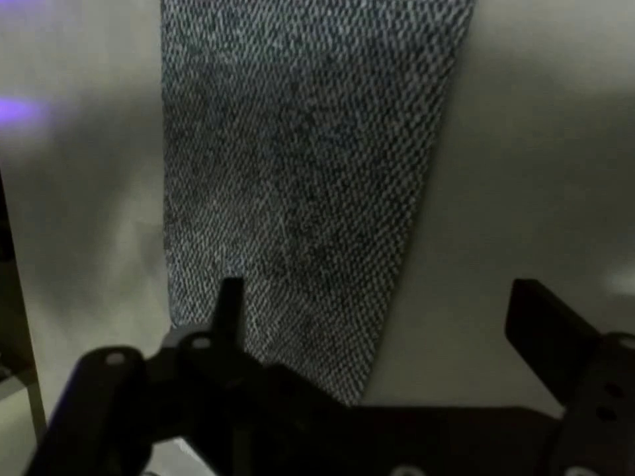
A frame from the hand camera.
Q: depth from camera for the spot at (473, 167)
Measure in centimetres. Number only.
A: 19.3
Q: What depth would a depth sensor at the camera report for the spot at (60, 54)? Measure in centimetres. Number only.
A: 31.2
Q: how far away is the spot at (66, 434) from the camera in this shot
Measure in centimetres. Number only.
A: 8.3
Q: Need the closer of the spot at (462, 274) and the spot at (447, 65) to the camera.
A: spot at (447, 65)
Q: If I drew a straight line from the spot at (447, 65) to the spot at (60, 54), how long would it be? Measure in centimetres. Number only.
A: 26.3
Q: Distance of the spot at (325, 84) from camera < 30 cm? Yes or no?
A: yes
Q: Distance of the spot at (292, 145) from the lens? Measure in centimetres. Number only.
A: 21.5
